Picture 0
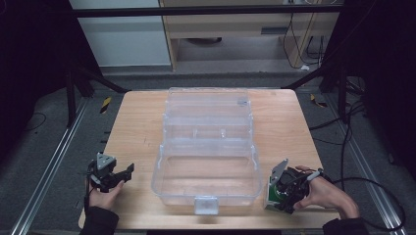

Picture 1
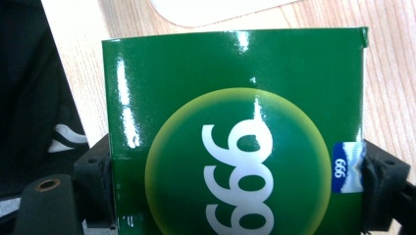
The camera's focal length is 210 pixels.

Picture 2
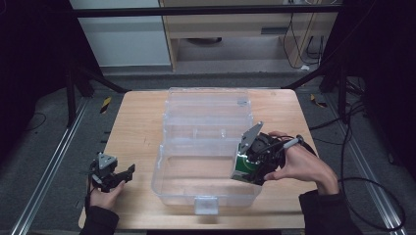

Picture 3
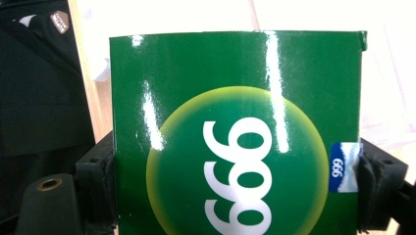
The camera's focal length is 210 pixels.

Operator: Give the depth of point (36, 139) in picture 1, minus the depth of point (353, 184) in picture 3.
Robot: 17.3 centimetres
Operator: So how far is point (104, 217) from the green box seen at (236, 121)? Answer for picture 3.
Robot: about 5.2 centimetres
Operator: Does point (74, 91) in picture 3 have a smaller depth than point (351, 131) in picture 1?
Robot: no
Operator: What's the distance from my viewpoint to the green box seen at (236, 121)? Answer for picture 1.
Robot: about 6.4 centimetres
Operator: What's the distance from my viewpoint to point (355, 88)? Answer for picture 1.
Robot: about 6.4 centimetres
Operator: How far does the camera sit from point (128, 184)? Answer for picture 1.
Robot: about 6.9 centimetres
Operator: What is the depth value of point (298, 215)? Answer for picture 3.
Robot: about 6.8 centimetres
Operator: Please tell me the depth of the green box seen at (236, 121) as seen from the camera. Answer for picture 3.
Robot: about 6.4 centimetres
